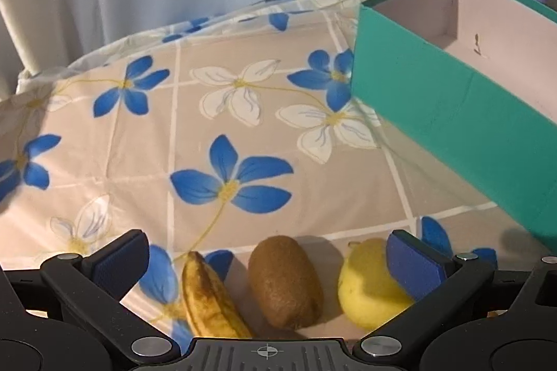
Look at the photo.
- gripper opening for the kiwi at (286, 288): 44 mm
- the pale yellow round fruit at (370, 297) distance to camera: 223 mm
